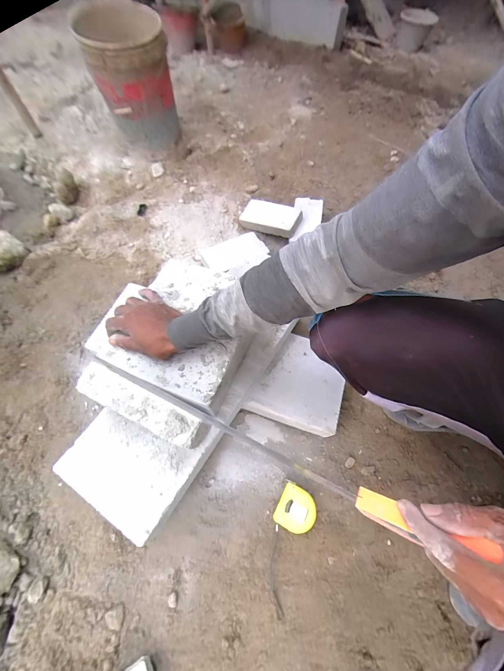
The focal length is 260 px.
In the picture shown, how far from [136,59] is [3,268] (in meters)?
0.859

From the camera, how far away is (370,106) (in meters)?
1.315

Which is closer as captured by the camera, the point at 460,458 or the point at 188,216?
the point at 460,458

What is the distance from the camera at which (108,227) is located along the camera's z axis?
0.941 meters

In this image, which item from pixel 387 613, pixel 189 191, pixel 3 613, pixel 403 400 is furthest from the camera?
pixel 189 191

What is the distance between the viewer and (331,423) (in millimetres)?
550

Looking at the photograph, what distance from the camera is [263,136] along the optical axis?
1.194 meters

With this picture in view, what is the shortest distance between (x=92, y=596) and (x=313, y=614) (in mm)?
403

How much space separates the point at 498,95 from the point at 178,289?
1.473 ft

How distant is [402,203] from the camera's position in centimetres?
21.0

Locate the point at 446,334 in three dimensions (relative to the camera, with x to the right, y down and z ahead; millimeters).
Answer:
(236, -2, 302)

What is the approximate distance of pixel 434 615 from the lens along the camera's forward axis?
0.455 m

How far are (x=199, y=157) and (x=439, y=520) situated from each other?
4.524 feet

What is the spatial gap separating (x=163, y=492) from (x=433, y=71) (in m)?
2.342

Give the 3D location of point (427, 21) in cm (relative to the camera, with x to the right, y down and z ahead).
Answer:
(118.8, -212.4, 163.4)

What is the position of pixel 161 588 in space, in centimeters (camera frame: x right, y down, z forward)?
(-16.5, 46.4, 50.3)

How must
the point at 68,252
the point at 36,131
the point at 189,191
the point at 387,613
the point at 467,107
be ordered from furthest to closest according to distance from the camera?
the point at 36,131 > the point at 189,191 > the point at 68,252 > the point at 387,613 > the point at 467,107

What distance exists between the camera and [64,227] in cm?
104.5

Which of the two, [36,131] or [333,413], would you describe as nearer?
[333,413]

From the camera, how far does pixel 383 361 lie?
312 millimetres

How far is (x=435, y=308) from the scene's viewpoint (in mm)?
321

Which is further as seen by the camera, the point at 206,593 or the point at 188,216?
the point at 188,216

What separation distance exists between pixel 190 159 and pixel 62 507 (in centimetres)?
129.9
